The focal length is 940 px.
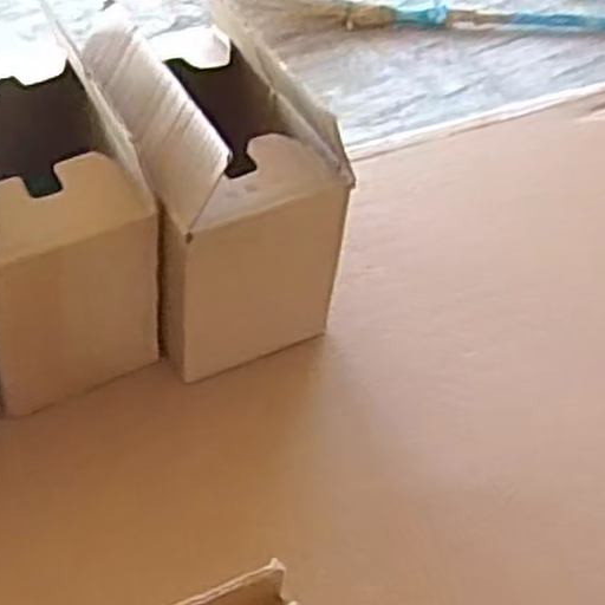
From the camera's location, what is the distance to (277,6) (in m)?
2.50

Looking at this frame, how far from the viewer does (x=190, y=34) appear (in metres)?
0.79

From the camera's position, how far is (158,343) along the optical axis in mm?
727

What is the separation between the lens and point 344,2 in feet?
8.59

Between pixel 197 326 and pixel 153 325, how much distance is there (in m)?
0.04

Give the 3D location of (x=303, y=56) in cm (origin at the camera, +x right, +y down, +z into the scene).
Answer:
(-0.5, -63.8, 245.7)

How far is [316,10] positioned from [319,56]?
6.98 inches

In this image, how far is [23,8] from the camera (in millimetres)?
2486

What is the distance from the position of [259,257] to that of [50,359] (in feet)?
0.57

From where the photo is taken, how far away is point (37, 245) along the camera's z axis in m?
0.60

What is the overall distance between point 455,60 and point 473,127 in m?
1.63

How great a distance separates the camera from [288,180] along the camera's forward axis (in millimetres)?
670

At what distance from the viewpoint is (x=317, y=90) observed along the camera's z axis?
2.36m

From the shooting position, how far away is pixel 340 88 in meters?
2.40

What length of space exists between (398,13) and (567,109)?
170.6cm

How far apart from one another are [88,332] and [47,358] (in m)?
0.04

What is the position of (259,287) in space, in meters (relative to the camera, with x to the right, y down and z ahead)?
(-0.034, -0.011, 0.704)

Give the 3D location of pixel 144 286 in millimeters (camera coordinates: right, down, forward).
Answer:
(-117, -12, 681)
